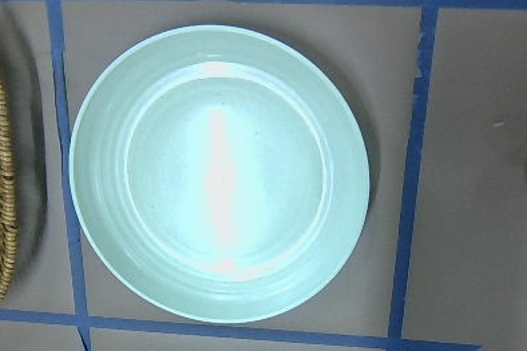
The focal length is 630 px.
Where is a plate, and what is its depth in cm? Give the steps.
Location: (220, 156)
Opposite edges: (70, 174), (368, 174)
Size in the image = 368 - 70 = 298 px
Actual size ≈ 19.6 cm
Depth = focal length × actual size / size in the image = 630 × 19.6 / 298 = 41.4 cm
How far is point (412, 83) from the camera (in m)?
0.39
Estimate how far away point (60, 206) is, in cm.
45.0
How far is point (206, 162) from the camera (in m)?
0.42
